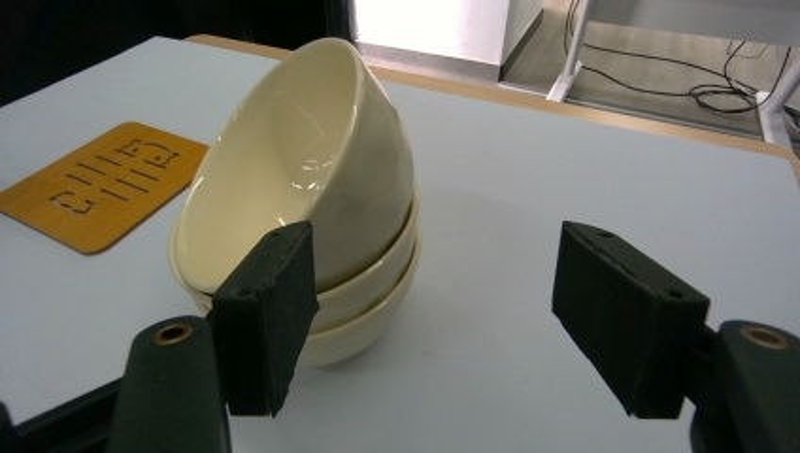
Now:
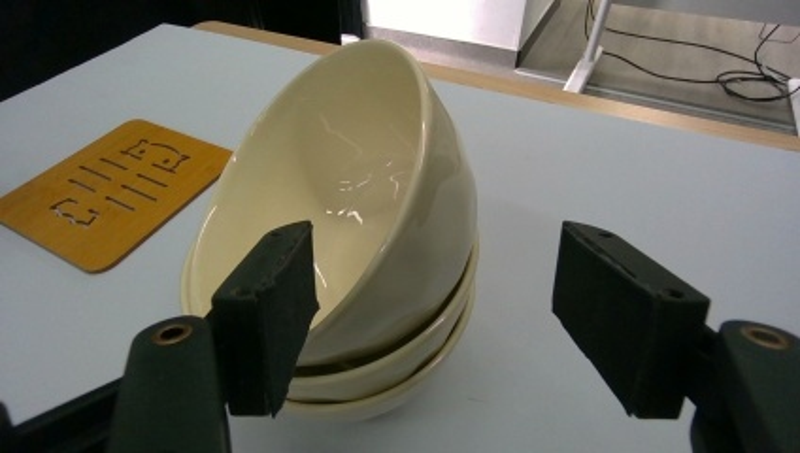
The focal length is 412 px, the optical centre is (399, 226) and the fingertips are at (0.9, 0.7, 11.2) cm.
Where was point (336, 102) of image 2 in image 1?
[305, 94]
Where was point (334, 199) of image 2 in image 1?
[304, 176]
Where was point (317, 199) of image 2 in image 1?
[288, 176]
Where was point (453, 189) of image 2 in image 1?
[395, 162]
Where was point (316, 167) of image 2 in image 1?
[288, 150]
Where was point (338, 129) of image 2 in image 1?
[306, 116]
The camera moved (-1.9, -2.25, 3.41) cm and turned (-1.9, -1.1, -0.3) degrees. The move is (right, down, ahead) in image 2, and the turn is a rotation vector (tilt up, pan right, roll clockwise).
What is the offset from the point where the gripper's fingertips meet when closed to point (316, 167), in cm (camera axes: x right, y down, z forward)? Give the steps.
In image 1: (288, 150)
Lens distortion: small
Without the rotation = (288, 150) rotated by (1.9, 1.1, 0.3) degrees = (296, 136)
Parallax in y = 136 − 167 = -31 px
Pixels from centre = 136 − 226 = -90 px
Depth = (focal length × move down − pixels from centre × move ahead) ÷ parallax = (412 × (-2.25) − (-90) × 3.41) ÷ (-31) = (-927 − (-306.9)) ÷ (-31) = -620.1 ÷ (-31) = 20.0 cm
Right of the camera = (x − centre x) × depth ÷ focal length = (316 − 399) × 20.0 ÷ 412 = -4.0 cm
Down from the camera = (y − centre y) × depth ÷ focal length = (167 − 226) × 20.0 ÷ 412 = -2.9 cm
Offset = (right, down, depth) − fingertips = (-4.0, -2.9, 20.0) − (0.9, 0.7, 11.2) = (-4.9, -3.6, 8.8) cm
Between the fingers? no
